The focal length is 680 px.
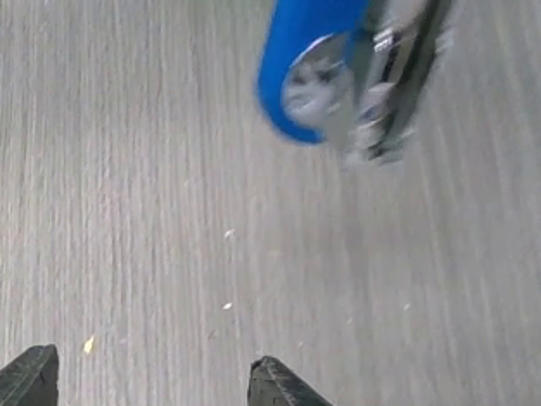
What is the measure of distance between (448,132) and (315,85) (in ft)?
0.590

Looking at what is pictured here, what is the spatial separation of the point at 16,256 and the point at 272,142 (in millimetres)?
134

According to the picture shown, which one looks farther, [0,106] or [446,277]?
[0,106]

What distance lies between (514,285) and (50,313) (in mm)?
206

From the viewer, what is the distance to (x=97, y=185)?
1.060 feet

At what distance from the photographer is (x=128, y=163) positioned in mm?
328

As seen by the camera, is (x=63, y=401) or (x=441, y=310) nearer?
(x=63, y=401)

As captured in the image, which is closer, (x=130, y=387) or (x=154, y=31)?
(x=130, y=387)

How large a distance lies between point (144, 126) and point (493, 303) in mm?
180

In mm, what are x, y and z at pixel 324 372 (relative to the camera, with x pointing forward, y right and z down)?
(294, 23, 73)

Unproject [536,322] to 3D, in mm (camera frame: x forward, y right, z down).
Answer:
(305, 113, 52)

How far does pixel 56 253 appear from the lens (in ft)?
1.017

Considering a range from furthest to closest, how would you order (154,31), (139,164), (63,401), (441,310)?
(154,31) > (139,164) > (441,310) > (63,401)

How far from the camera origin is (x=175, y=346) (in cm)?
29.6

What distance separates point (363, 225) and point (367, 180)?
0.072 feet

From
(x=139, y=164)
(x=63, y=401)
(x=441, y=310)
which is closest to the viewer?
(x=63, y=401)

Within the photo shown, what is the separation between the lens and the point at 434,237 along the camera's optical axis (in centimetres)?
31.8

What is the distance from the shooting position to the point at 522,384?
295 millimetres

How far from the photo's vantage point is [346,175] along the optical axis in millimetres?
328

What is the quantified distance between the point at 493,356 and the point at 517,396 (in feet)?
0.061

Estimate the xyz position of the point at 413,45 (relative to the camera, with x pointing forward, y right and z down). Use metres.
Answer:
(0.149, 0.029, -0.032)

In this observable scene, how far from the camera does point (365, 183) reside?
1.071 feet

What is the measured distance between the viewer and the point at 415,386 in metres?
0.293
